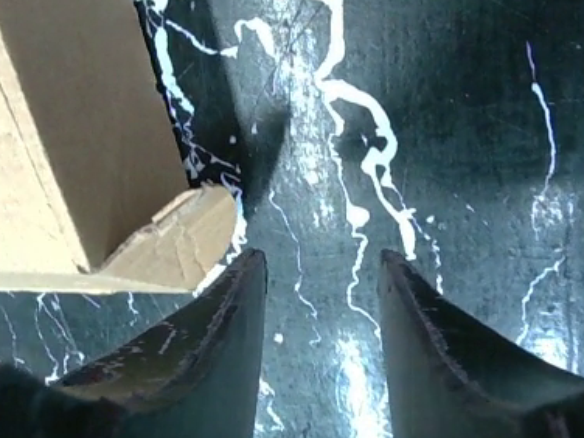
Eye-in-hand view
[request] What's the depth to pixel <182, 393>? Roughly is fine.
[reply] approx. 3 inches
[request] What's the depth to pixel <549, 83>? Roughly is fine.
[reply] approx. 6 inches
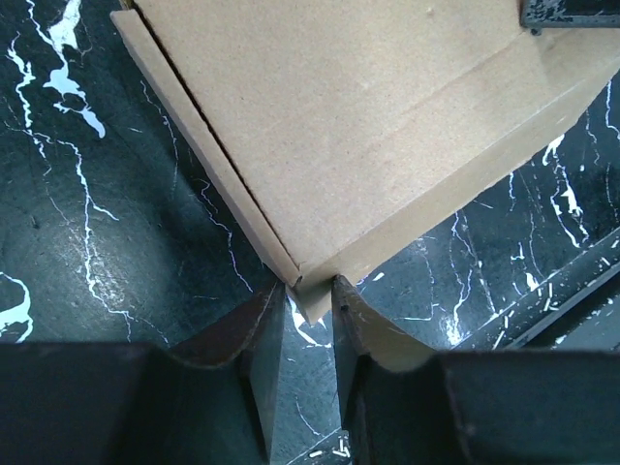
[request] What's the depth to pixel <599, 199>? Roughly is fine.
[reply] approx. 9 inches
[request] What's the depth to pixel <270, 407>? Roughly is fine.
[reply] approx. 4 inches
